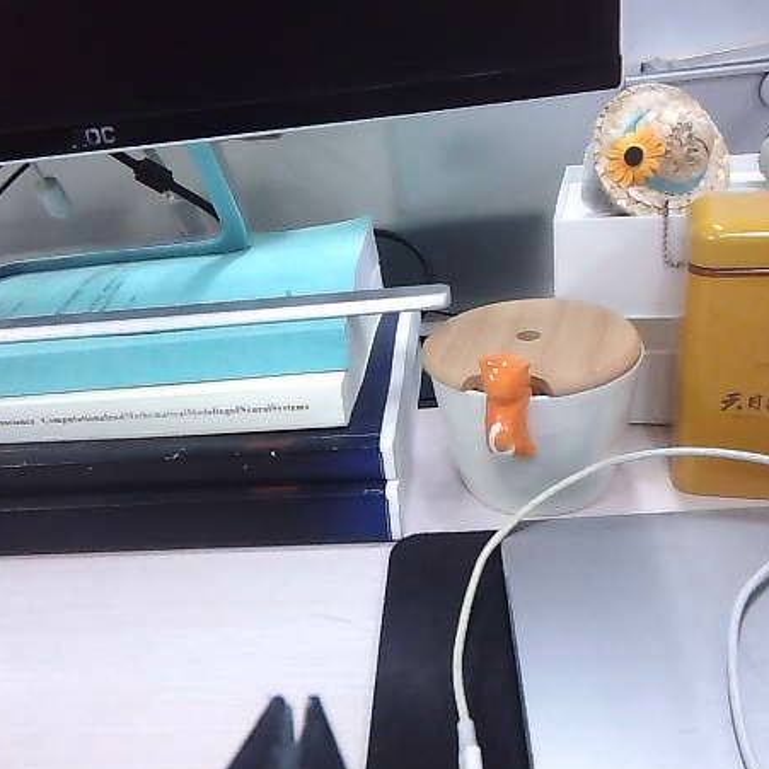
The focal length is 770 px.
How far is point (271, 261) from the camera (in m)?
0.47
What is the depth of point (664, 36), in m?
0.58
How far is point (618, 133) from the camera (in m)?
0.40
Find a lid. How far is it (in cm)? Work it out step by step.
Location: (578, 345)
Opposite edges: (427, 338), (640, 353)
Apparent span = √((640 - 427)² + (353 - 338)²) = 214 px
True span ≈ 10.3 cm
Distance = focal length · true span / apparent span = 770 · 10.3 / 214 = 37.1 cm
